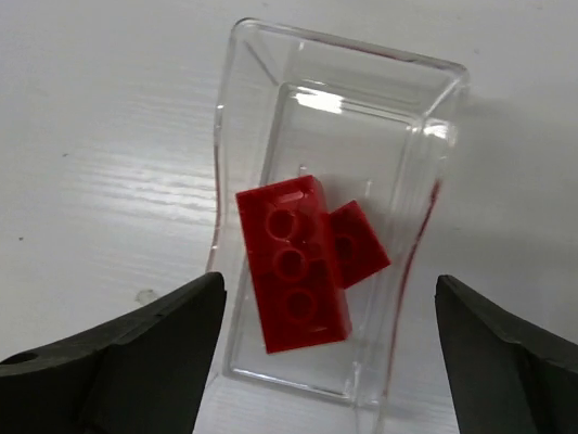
**Question:** Project the fingertip-to-red rectangular studded plastic brick at (285, 222) vector onto the approach axis: how long is it in mm? A rough figure will do. Just the number.
**Answer:** 26

**Question:** What's the left-right separation from the fingertips to the red rectangular studded plastic brick at (285, 222) in mm? A rough figure will do.
**Answer:** left by 17

